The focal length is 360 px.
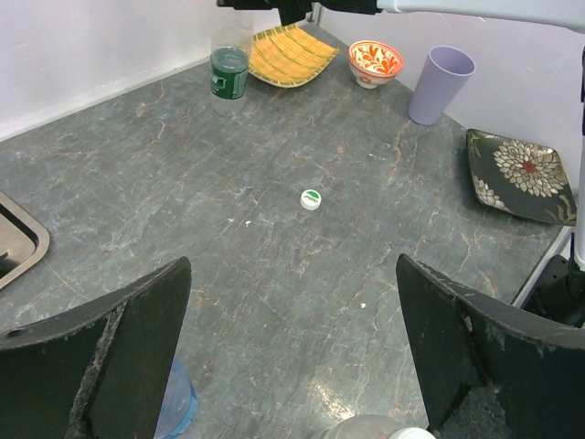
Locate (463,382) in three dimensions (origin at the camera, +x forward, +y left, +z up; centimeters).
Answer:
(9.1, -4.2, -4.1)

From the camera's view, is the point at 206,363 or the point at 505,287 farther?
the point at 505,287

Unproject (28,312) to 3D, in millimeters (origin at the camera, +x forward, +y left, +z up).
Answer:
(420, 320, -109)

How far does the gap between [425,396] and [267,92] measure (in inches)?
26.31

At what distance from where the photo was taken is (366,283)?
509 millimetres

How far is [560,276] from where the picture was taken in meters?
0.544

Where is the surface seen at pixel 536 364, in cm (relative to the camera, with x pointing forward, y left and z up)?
(6.3, -4.3, -2.6)

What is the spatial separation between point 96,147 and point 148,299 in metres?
0.554

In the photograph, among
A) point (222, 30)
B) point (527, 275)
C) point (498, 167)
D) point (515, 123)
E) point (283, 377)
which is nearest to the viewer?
point (283, 377)

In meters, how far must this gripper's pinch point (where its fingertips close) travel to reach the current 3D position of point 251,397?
0.322

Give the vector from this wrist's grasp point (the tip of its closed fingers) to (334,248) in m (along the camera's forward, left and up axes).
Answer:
(0.384, -0.055, -0.022)

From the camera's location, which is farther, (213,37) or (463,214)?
(463,214)

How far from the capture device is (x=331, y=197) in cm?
58.4

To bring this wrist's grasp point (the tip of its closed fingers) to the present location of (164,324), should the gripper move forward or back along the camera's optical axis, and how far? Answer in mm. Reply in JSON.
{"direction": "back", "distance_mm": 29}

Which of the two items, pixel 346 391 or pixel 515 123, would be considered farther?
pixel 515 123

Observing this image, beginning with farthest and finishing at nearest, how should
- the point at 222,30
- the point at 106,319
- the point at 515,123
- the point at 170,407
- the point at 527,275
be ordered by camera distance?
the point at 515,123, the point at 527,275, the point at 222,30, the point at 170,407, the point at 106,319

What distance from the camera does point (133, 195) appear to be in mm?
529

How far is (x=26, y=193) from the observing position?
0.503 metres

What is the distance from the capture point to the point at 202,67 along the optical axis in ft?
2.341

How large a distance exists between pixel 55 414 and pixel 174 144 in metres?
0.575

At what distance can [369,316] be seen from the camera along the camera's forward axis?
0.483 meters

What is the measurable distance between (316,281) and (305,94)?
0.401 metres

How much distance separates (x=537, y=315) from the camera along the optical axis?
0.510 meters

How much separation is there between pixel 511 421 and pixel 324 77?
769mm

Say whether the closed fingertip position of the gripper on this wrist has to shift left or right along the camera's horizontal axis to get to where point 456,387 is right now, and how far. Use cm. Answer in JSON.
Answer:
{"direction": "right", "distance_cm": 4.4}

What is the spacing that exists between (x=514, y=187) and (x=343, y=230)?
1.149 feet

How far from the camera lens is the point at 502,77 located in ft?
2.262
